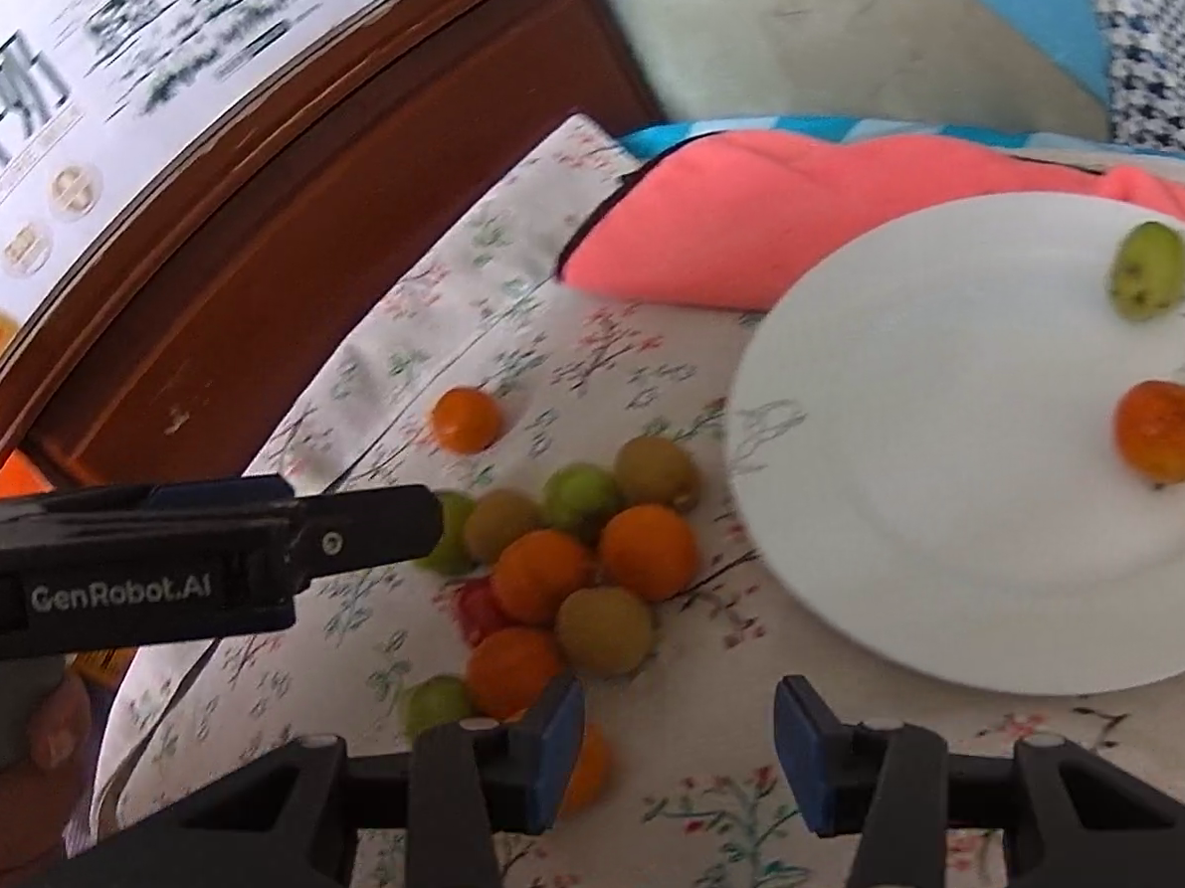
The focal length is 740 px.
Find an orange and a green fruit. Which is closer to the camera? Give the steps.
Orange: at (646, 546), depth ≈ 22.5 cm
Green fruit: at (1149, 277), depth ≈ 19.8 cm
Depths: 19.8 < 22.5
Closer to the camera: green fruit
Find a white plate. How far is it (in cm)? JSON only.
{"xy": [933, 483], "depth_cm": 21.5}
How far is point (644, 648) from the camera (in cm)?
21.7
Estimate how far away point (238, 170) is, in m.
0.301
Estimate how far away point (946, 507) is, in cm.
20.9
